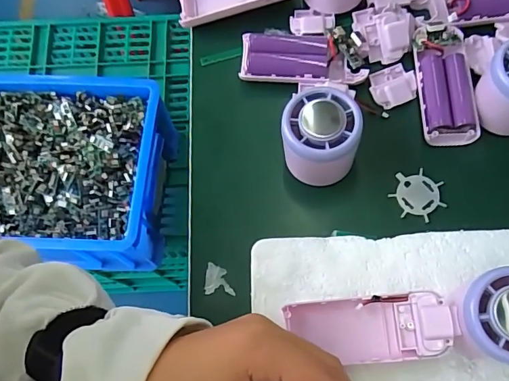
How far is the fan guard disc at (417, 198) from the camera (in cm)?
33.7
